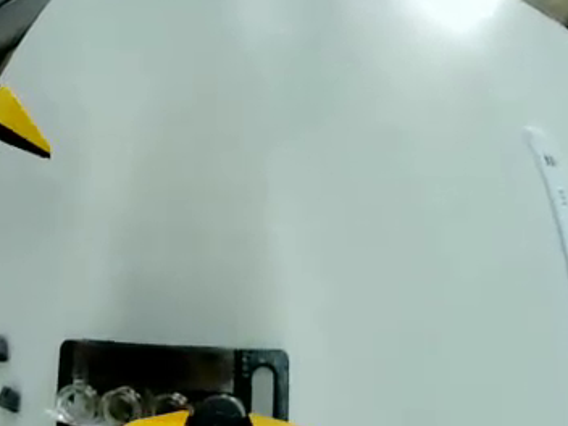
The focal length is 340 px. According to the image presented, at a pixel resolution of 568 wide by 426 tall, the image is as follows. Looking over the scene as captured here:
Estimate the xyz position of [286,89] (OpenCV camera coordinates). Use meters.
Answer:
(0.005, -0.102, 0.272)

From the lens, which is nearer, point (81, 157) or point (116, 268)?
point (116, 268)

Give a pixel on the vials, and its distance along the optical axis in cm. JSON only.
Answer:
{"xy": [99, 405], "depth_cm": 12.0}

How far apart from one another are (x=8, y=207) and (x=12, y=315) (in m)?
0.088

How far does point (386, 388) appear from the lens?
0.599ft

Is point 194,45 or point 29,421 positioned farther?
point 194,45

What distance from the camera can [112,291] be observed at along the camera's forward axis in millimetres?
187

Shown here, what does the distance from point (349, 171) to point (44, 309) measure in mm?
229

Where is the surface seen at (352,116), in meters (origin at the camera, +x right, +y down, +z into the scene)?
(0.057, -0.077, 0.266)

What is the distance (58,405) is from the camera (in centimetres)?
11.4

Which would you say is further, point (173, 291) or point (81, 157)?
point (81, 157)

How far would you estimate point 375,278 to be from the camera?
0.693ft

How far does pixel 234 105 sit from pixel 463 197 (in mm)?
194

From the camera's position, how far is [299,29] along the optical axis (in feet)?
1.032

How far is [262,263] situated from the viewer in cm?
20.6

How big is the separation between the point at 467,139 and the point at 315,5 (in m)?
0.217

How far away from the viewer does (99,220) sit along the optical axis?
20.6cm

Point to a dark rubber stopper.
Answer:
(218, 418)

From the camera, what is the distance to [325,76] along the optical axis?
0.285m
